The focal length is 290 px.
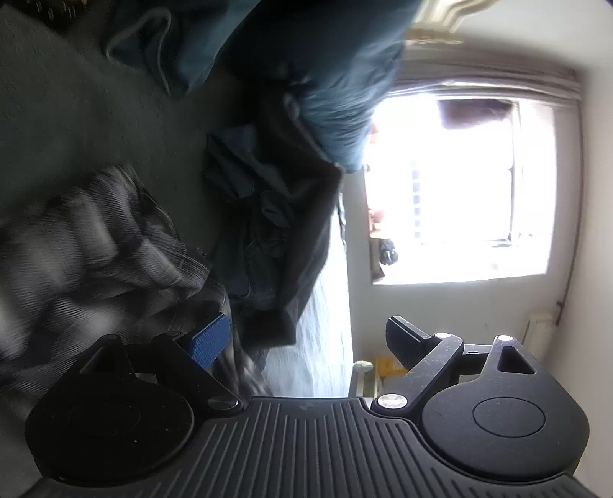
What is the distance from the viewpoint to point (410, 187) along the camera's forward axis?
240.6 centimetres

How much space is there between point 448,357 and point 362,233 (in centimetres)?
218.7

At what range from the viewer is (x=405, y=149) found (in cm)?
223.7

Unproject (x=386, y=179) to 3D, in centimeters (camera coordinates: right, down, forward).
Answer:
(69.3, -63.1, 243.1)

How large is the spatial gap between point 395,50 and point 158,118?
356 mm

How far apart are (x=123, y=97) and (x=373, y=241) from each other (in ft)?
7.514

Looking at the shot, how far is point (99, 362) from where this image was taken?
70 mm

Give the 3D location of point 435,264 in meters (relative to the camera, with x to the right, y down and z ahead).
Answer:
(1.154, 0.128, 2.424)

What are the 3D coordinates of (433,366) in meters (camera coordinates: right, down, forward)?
(0.038, 0.035, 0.077)

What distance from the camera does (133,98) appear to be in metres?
0.147

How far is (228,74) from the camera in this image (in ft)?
0.895

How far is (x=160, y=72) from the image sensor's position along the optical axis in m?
0.161

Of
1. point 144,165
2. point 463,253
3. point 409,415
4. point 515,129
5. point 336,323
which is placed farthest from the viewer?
point 463,253

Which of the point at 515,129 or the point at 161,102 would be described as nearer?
the point at 161,102

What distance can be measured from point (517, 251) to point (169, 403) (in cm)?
306.2

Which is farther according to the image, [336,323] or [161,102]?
[336,323]

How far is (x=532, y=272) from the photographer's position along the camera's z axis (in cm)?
200.4

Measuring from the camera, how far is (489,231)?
7.786ft

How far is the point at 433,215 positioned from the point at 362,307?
3.515 feet

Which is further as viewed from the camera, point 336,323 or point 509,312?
point 509,312

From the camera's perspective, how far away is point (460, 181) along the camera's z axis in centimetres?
225.1

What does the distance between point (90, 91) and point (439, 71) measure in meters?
2.072

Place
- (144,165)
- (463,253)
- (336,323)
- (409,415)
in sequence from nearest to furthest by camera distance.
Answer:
(409,415), (144,165), (336,323), (463,253)
